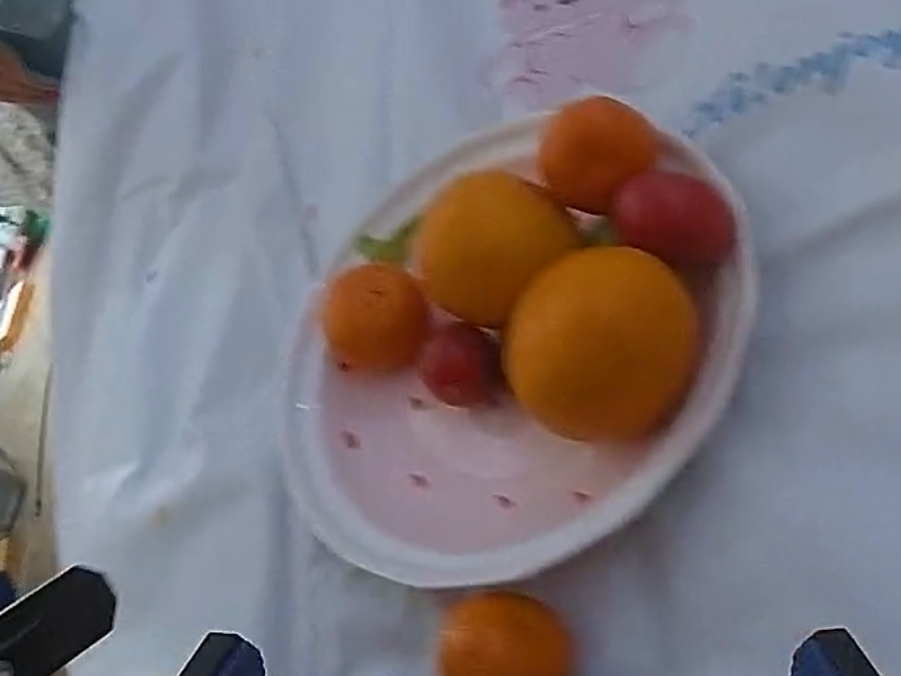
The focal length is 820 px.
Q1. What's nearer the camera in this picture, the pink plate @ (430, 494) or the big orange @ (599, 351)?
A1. the big orange

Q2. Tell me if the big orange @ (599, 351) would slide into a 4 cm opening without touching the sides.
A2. no

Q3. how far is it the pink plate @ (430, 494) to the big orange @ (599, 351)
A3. 0.101 m

